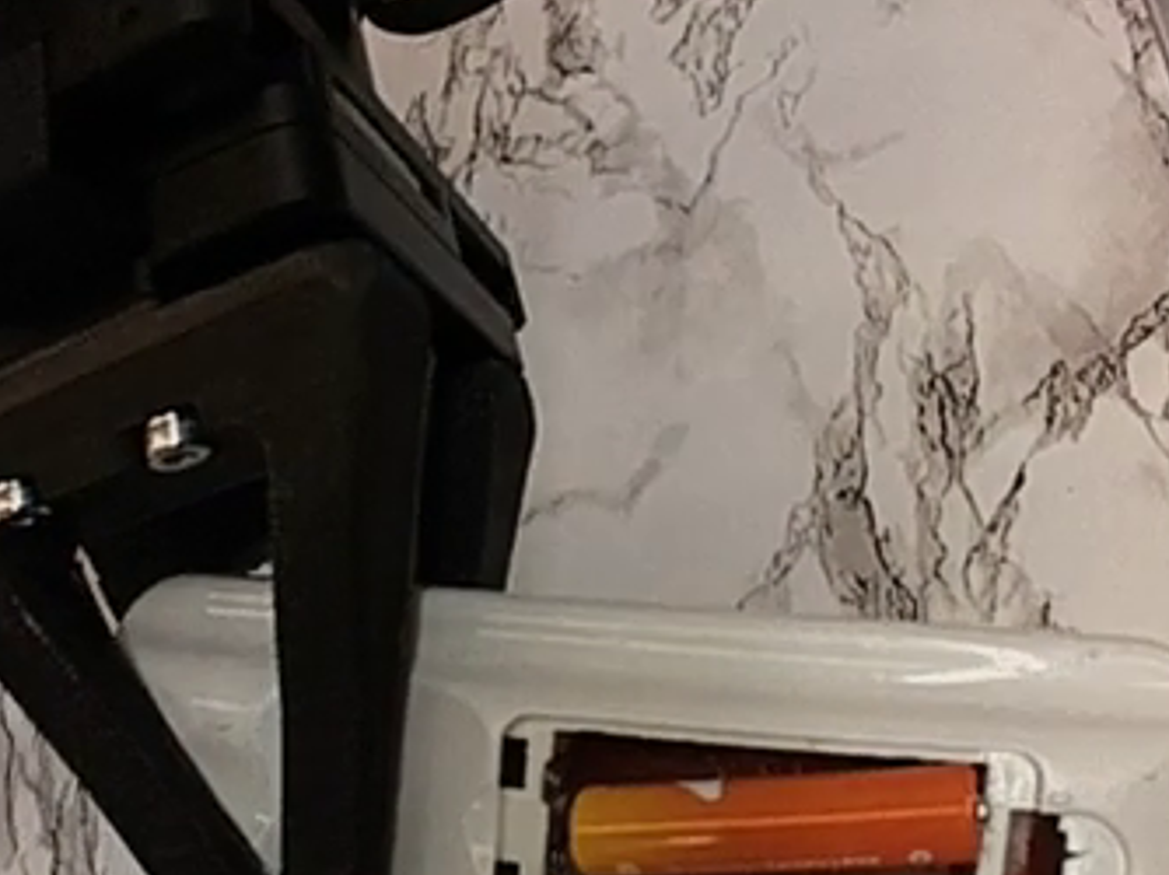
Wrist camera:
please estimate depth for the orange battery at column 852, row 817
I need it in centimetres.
That's 11.6 centimetres.
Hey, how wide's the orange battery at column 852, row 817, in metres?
0.010 metres, roughly.
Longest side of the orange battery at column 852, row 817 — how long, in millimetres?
43 millimetres end to end.
